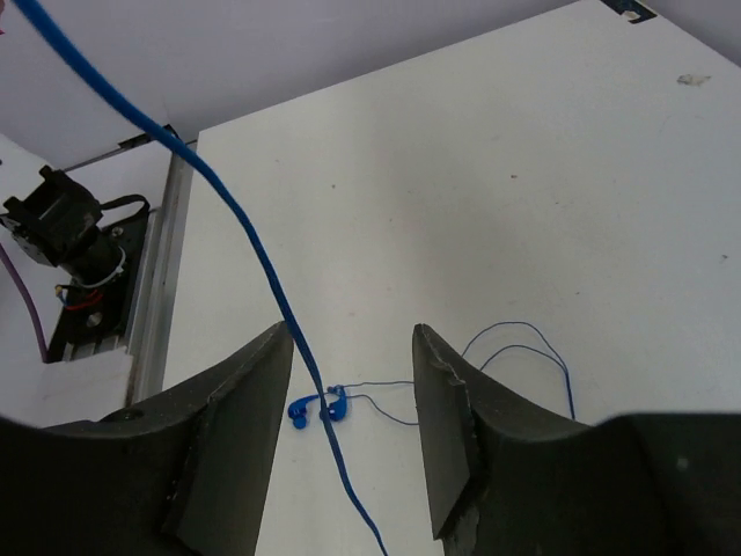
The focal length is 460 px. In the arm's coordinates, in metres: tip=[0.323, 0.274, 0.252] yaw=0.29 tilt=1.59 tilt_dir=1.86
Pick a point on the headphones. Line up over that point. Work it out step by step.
Headphones: pixel (338, 408)
Going straight down, the gripper lands at: (437, 513)
Error right in the picture ≈ -0.075 m
Error up in the picture ≈ 0.083 m
Picture right, in the arm's axes = (cos(yaw), sin(yaw)) = (cos(0.29), sin(0.29)) = (0.958, 0.286)
Picture up, in the arm's axes = (-sin(yaw), cos(yaw)) = (-0.286, 0.958)
Move = error right × picture right + error up × picture up = -0.075 × (0.958, 0.286) + 0.083 × (-0.286, 0.958) = (-0.096, 0.058) m
Goal = tip + move = (0.323, 0.274) + (-0.096, 0.058) = (0.227, 0.332) m
Length of the move = √((-0.096)² + 0.058²) = 0.112 m
Lined up before moving (within 0.02 m)? 0.112 ≥ 0.02, so no
